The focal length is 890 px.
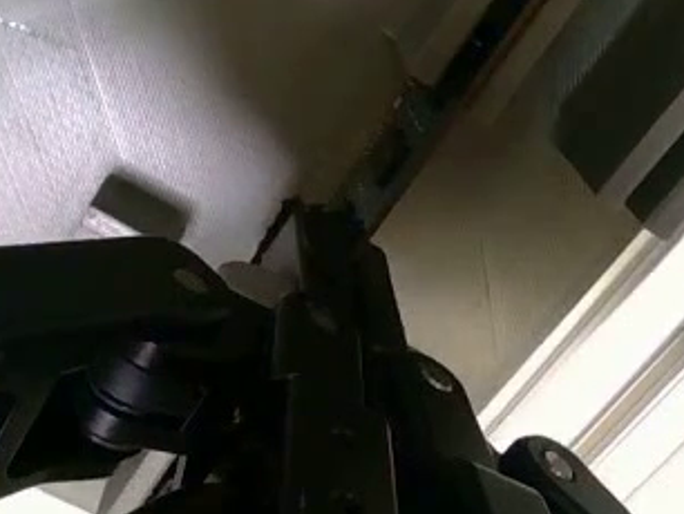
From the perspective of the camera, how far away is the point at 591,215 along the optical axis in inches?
6.44

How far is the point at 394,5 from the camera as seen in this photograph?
0.484 feet

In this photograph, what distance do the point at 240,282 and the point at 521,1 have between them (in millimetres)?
61

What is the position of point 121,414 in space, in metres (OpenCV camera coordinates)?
(-0.026, 0.019, 0.102)

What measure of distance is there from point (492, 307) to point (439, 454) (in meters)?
0.07

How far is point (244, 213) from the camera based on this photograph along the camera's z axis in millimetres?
161

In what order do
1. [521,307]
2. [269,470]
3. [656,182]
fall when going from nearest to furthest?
[269,470], [656,182], [521,307]

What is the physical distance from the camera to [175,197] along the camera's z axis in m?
0.16

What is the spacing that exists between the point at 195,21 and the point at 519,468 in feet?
0.29

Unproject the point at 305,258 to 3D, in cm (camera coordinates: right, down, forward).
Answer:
(-0.6, 0.0, 13.8)

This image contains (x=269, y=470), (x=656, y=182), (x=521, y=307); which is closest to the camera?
(x=269, y=470)

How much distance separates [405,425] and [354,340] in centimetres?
1.5

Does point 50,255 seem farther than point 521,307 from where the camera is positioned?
No

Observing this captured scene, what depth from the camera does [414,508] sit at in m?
0.10

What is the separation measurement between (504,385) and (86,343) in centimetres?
10.5

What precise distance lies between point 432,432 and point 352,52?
7.1 cm

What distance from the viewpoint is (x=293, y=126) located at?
0.15 metres

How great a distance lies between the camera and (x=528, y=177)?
160 mm

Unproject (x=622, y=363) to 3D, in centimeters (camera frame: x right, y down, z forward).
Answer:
(5.8, 2.2, 18.6)

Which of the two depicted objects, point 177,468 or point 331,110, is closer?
point 177,468

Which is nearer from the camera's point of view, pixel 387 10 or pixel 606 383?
pixel 387 10

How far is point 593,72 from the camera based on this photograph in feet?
0.50

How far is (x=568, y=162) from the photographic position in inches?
6.26
